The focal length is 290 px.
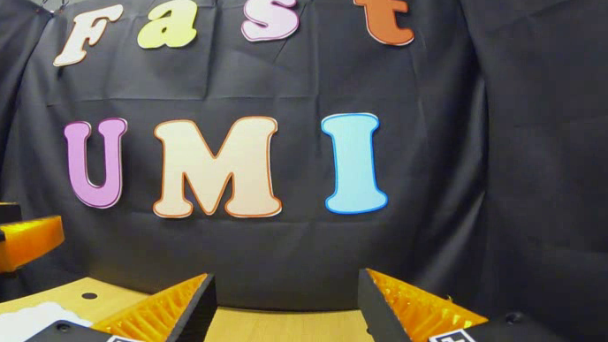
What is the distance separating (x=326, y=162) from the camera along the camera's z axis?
0.75m

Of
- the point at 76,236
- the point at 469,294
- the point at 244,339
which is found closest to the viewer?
the point at 244,339

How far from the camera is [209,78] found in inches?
29.27

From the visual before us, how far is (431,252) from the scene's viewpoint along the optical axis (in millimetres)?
773

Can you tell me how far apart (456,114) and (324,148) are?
0.44 m

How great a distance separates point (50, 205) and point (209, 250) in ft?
2.01

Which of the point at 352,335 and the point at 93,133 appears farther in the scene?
the point at 93,133

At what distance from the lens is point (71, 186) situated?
68.1cm

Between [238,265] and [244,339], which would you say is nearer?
[244,339]

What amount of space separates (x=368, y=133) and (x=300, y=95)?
22.3 cm

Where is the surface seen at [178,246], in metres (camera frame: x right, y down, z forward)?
(-0.344, 0.243, 0.706)

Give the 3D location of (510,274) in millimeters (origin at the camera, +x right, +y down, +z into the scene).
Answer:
(641, 376, 648)

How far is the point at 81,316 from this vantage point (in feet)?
1.65

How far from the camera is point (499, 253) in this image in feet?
2.33

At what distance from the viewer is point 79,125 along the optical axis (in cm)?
68.1

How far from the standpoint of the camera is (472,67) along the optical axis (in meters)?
0.80

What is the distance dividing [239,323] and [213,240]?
0.28 m
